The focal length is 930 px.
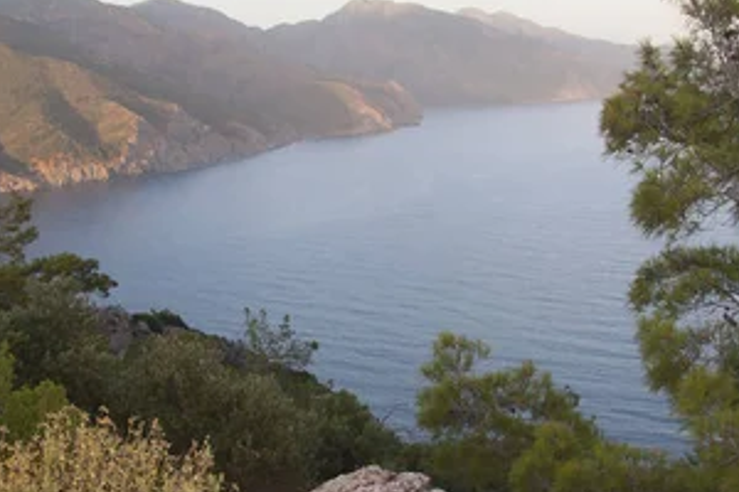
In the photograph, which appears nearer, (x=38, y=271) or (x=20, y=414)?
(x=20, y=414)

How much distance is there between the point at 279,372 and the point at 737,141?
27065 millimetres

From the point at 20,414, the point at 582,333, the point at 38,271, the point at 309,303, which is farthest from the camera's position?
the point at 309,303

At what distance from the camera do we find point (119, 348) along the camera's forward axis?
35.8 metres

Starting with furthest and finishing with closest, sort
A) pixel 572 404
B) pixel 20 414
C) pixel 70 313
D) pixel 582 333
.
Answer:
pixel 582 333, pixel 70 313, pixel 572 404, pixel 20 414

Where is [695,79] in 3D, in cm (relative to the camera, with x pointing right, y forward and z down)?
(433, 1254, -219)

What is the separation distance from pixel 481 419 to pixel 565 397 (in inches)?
53.2

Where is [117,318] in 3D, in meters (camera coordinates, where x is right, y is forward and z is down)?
(-11.28, 41.11, 3.27)

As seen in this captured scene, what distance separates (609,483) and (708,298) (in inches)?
127

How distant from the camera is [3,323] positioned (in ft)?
48.1

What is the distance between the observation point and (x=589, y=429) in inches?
525

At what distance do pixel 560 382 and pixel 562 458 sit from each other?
144ft

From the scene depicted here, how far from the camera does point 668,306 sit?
12.5 metres

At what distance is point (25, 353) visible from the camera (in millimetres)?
15500

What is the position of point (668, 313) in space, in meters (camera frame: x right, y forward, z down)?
(4.02, 12.51, 0.92)

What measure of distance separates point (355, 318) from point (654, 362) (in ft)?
204

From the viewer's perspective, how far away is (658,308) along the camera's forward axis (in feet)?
41.7

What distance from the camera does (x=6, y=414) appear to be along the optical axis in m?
9.88

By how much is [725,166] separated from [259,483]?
8190mm

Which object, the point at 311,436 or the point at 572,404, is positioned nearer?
the point at 572,404

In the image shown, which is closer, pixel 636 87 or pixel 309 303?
pixel 636 87

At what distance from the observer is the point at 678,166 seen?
39.2 feet

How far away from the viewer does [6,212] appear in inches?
2289
